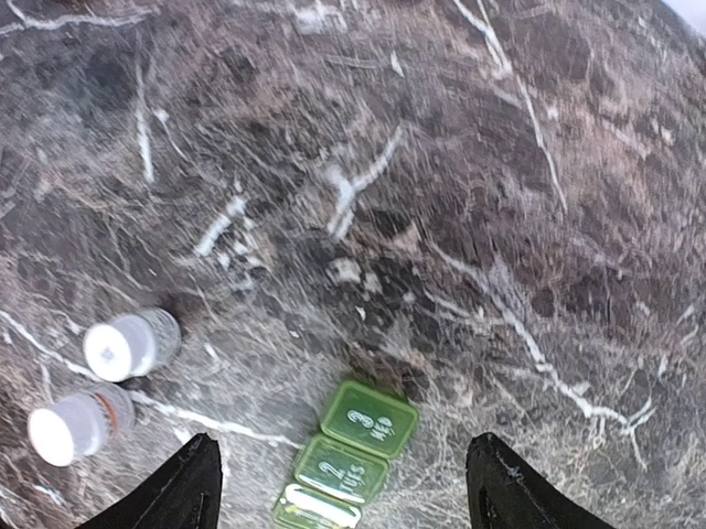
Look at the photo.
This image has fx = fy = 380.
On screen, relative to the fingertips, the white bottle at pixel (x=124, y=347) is higher.
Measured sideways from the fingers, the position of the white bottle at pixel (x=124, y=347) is 9.3 centimetres left.
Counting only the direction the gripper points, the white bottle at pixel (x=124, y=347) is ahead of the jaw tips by 4.8 centimetres.
